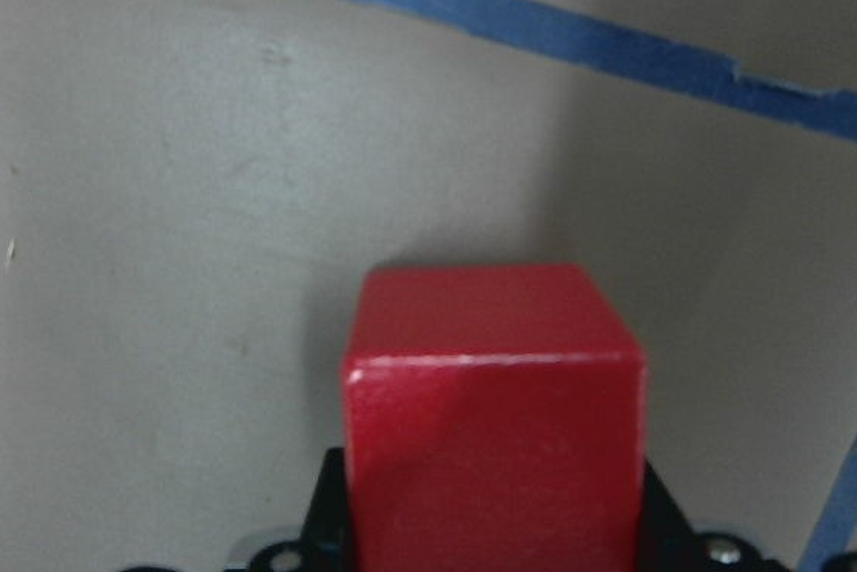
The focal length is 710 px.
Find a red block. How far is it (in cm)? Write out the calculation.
Position in the image: (498, 379)
Edge pixels: (347, 429), (641, 429)
Apparent span = 641 - 347 = 294 px
True span ~ 4.7 cm
Distance from the camera = focal length * true span / apparent span = 710 * 4.7 / 294 = 11.4 cm
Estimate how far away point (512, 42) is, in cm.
15.1
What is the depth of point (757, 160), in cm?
15.7
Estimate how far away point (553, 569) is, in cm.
11.8
